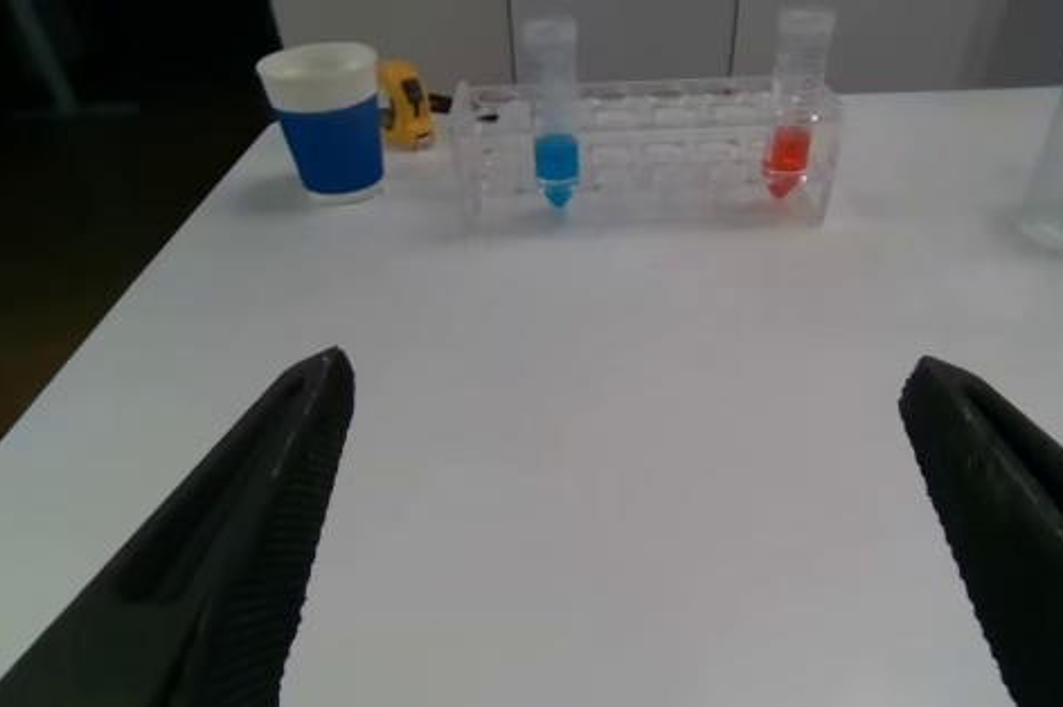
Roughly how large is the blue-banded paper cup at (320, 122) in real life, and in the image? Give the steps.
Physical span ≈ 10.6 cm
Endpoints: (315, 46), (327, 201)
Span in the image = sqrt((327 - 315)^2 + (201 - 46)^2) = 155 px
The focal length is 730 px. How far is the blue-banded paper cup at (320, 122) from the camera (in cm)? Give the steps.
Distance = focal length * physical span / span in the image = 730 * 10.6 / 155 = 49.9 cm
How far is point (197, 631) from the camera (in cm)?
6.8
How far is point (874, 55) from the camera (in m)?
1.125
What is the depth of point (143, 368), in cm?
37.7
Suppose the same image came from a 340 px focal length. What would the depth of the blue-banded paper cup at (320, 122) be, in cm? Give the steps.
Distance = focal length * physical span / span in the image = 340 * 10.6 / 155 = 23.3 cm
